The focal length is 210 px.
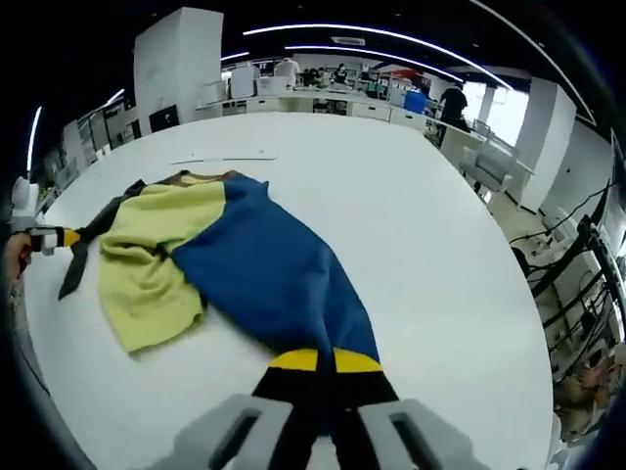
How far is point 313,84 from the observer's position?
11.717 feet

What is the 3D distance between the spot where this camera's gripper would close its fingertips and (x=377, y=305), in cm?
5.9

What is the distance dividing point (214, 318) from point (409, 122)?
2.265 meters

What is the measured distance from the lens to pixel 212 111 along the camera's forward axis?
6.367 feet

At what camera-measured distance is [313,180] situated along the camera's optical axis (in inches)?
12.46

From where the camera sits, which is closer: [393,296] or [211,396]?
[211,396]

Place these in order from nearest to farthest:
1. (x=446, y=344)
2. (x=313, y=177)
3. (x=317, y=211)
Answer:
(x=446, y=344)
(x=317, y=211)
(x=313, y=177)

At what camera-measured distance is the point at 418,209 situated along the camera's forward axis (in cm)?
28.4

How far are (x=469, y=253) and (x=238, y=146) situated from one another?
0.531m

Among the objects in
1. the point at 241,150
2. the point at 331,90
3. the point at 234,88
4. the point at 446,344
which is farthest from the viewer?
the point at 331,90

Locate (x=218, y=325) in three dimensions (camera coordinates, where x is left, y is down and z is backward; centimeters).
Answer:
(8.5, 6.1, -14.7)

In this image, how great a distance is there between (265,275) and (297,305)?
1.70 inches

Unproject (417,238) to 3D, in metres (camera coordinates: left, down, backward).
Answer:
(-0.119, -0.017, -0.238)

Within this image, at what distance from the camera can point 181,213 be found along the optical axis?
0.755 feet

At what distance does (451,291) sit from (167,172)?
562 mm

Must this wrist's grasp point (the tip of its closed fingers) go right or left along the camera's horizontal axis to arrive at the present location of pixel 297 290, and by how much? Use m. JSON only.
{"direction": "left", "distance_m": 0.028}

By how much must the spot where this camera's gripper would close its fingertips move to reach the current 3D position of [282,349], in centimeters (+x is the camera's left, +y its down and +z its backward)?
(3.7, 0.9, 0.4)

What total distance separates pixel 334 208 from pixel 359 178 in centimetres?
10.7

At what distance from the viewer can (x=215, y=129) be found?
1.950ft

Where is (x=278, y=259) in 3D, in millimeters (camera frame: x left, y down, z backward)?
(36, 7, -169)

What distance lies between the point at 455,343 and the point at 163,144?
0.982m

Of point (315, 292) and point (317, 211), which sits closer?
point (315, 292)

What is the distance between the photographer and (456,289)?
0.188 meters

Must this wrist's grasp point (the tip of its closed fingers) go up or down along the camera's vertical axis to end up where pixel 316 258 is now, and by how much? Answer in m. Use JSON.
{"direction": "up", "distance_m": 0.050}

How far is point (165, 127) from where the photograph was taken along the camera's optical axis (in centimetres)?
158.0

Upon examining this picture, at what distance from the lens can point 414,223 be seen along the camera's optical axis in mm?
258

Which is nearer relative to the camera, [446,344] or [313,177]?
[446,344]
